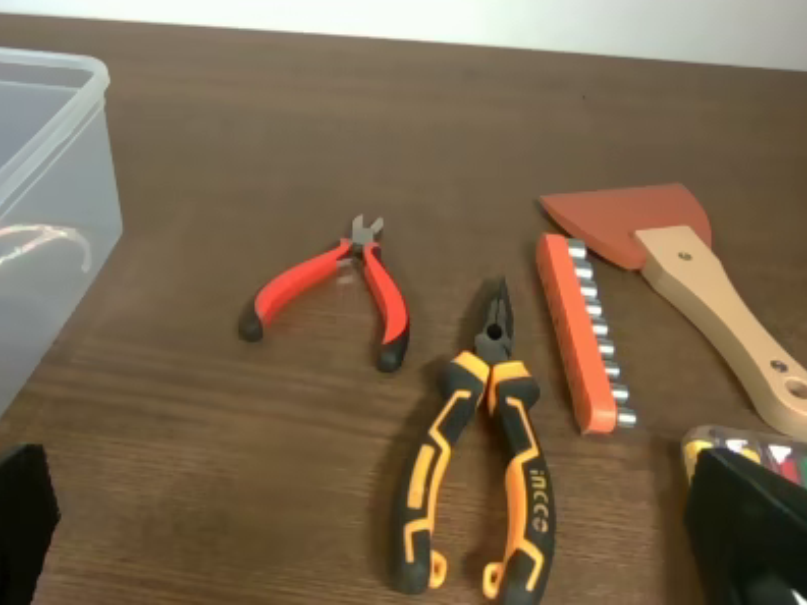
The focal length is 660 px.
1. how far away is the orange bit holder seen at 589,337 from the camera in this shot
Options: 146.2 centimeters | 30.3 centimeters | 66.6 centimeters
30.3 centimeters
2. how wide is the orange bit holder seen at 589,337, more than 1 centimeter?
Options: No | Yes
Yes
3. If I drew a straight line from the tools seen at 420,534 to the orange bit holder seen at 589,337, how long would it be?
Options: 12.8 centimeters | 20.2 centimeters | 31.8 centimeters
12.8 centimeters
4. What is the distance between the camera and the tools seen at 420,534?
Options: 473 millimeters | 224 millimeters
224 millimeters
